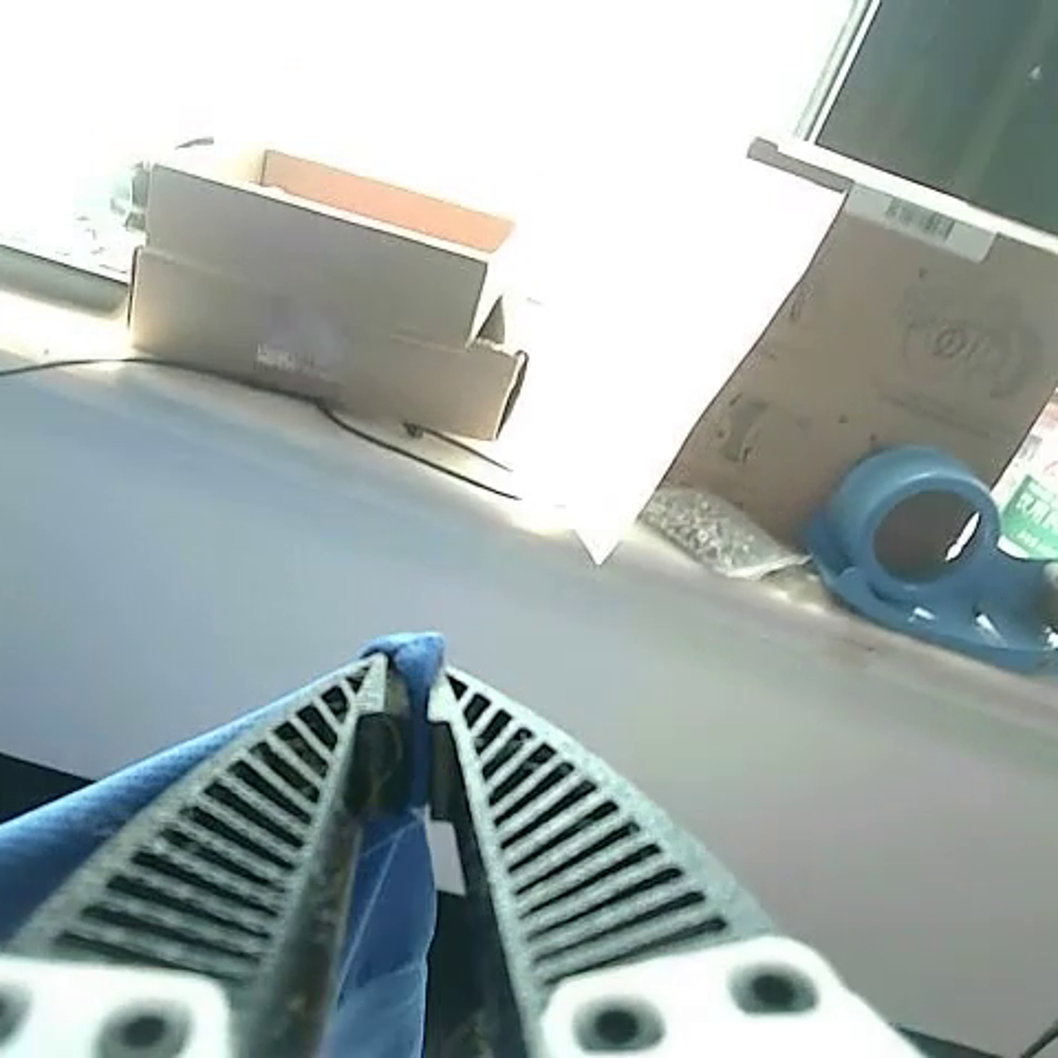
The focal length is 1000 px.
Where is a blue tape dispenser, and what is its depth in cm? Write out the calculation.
Position in the image: (997, 607)
Opposite edges: (844, 477), (1048, 673)
Span in pixels = sqrt((1048 - 844)^2 + (673 - 477)^2) = 283 px
True span ≈ 15.2 cm
Depth = focal length * true span / span in pixels = 1000 * 15.2 / 283 = 53.7 cm
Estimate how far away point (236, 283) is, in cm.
48.2
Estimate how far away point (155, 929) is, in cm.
8.6
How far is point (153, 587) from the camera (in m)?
0.560
